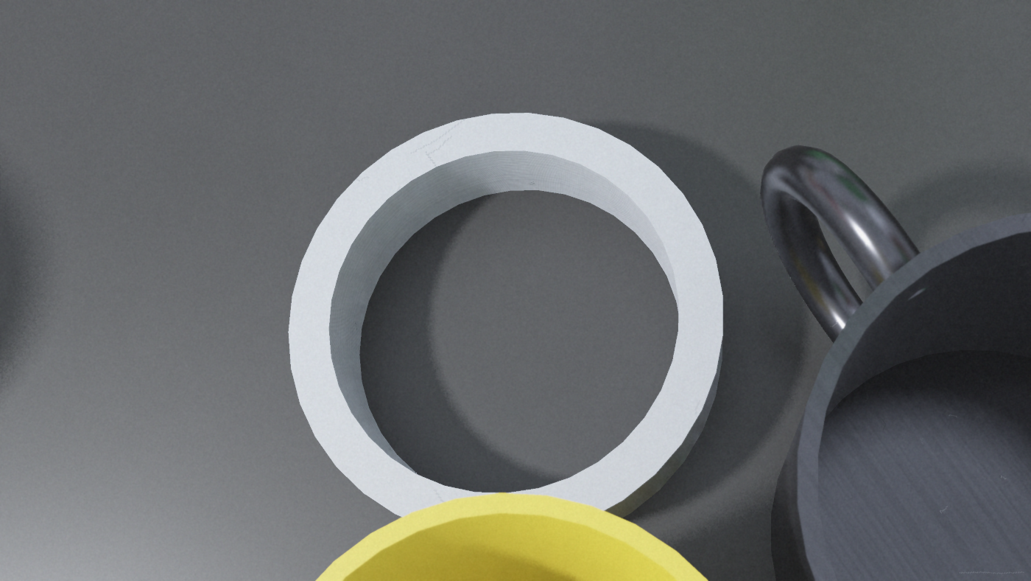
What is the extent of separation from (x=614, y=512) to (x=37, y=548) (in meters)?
0.14

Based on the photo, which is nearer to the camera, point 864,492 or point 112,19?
point 864,492

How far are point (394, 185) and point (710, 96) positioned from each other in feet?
0.26

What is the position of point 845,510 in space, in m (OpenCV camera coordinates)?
(0.070, 0.046, 0.251)

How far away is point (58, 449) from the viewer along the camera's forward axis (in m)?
0.29

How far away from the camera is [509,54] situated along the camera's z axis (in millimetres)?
299

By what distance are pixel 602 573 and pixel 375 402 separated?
0.297 ft

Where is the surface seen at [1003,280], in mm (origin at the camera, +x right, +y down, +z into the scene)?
(85, -2, 207)

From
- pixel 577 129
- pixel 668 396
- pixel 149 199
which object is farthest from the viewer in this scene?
pixel 149 199

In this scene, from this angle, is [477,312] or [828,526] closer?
[828,526]

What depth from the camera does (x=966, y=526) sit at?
246 millimetres

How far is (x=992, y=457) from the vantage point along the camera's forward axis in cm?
24.9

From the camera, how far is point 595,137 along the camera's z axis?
0.861ft

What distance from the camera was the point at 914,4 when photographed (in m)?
0.29

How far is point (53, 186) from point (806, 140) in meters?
0.19

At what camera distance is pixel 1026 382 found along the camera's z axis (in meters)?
0.25

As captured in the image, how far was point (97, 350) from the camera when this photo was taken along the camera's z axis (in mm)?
293
